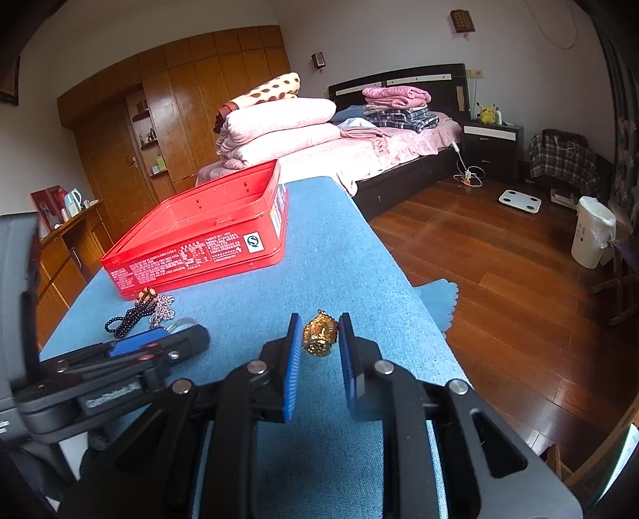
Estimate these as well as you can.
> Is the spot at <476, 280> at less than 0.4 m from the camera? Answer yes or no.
No
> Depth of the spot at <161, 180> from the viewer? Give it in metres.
2.88 m
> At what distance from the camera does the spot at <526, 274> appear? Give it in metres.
0.75 m
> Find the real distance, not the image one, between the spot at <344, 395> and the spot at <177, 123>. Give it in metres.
3.67 m
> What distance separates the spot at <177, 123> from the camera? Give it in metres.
2.53 m
